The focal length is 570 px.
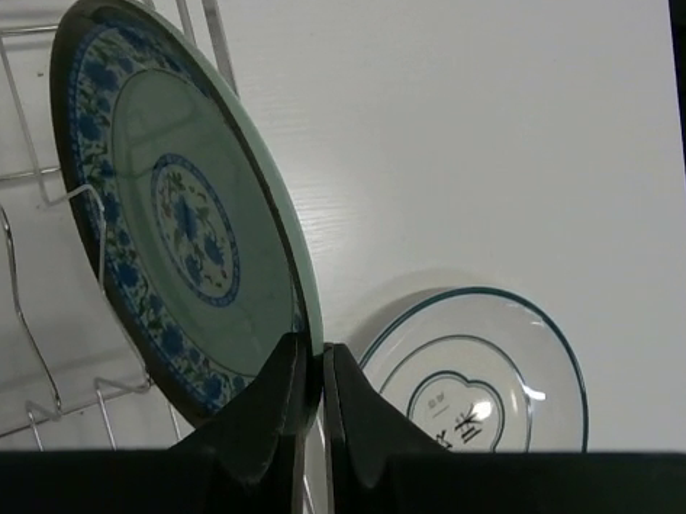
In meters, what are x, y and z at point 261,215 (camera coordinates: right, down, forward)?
(-0.023, -0.011, 0.159)

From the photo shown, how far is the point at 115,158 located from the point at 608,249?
1.234ft

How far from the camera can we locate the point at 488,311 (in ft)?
1.264

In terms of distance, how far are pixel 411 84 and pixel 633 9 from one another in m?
0.229

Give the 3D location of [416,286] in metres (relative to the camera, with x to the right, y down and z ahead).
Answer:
(0.047, 0.019, 0.367)

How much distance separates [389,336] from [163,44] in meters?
0.234

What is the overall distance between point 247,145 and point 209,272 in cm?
6.5

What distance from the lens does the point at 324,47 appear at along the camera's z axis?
34.1 centimetres

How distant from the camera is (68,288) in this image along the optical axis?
27.7 cm

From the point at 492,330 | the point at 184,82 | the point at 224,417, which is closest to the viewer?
the point at 224,417

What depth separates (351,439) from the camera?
8.3 cm

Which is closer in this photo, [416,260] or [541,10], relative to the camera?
[416,260]

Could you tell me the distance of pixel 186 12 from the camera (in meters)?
0.305

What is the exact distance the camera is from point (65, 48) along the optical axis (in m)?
0.192

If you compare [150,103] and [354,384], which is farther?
[150,103]

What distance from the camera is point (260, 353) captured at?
17.9cm

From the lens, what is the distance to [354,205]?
348 mm

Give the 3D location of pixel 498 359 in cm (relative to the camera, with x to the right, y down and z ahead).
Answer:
(10.6, 7.0, 39.3)

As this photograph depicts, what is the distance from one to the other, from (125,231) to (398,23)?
232mm

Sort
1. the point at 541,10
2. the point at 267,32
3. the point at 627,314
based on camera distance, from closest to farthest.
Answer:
the point at 267,32 → the point at 541,10 → the point at 627,314

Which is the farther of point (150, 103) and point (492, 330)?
point (492, 330)

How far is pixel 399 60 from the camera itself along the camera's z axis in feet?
1.196
